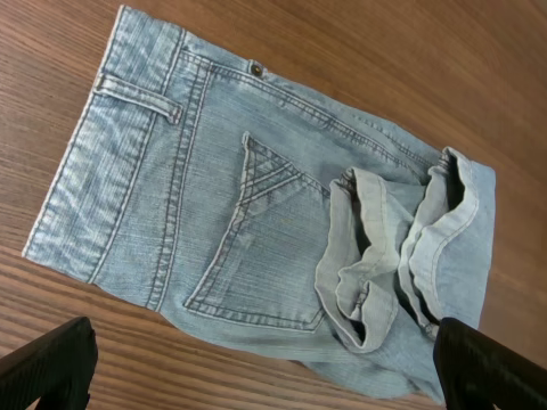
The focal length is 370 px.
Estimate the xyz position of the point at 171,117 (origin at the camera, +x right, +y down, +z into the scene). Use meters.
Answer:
(-0.067, -0.057, 0.241)

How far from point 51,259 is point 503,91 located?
523 mm

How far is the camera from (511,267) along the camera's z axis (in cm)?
45.6

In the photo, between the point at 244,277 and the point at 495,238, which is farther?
the point at 495,238

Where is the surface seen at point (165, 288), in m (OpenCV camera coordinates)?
(-0.072, 0.056, 0.246)

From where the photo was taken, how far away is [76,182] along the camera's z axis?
0.754ft

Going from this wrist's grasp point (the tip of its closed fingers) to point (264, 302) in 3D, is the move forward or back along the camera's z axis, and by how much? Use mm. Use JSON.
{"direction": "forward", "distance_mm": 179}

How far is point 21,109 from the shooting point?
0.235 meters

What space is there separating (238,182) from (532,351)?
1.492 ft

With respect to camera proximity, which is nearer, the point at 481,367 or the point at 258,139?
the point at 481,367

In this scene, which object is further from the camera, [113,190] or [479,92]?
[479,92]

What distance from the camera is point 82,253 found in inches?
9.21

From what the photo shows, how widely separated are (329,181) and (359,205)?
3.4 cm

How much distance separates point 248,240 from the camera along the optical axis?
26.9 centimetres

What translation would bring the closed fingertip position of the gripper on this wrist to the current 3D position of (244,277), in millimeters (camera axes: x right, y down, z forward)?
(-19, 18, 172)

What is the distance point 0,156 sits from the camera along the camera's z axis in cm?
22.9

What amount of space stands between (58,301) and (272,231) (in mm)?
152

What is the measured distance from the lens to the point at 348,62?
0.359 meters

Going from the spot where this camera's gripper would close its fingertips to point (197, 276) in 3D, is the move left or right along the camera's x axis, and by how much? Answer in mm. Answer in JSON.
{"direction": "left", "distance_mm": 50}

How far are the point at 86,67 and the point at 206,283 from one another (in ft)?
0.561

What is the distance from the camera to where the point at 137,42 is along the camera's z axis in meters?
0.223

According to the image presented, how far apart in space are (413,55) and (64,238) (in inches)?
14.81

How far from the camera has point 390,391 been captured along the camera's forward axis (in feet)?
1.090

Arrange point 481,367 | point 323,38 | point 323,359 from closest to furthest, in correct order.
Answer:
point 481,367 < point 323,359 < point 323,38

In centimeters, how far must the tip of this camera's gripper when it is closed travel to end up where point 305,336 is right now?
21.0

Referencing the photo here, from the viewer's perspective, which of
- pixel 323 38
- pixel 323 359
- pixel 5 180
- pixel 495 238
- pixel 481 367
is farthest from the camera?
pixel 495 238

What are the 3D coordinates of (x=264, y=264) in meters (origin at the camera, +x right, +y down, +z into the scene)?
(-0.006, 0.044, 0.275)
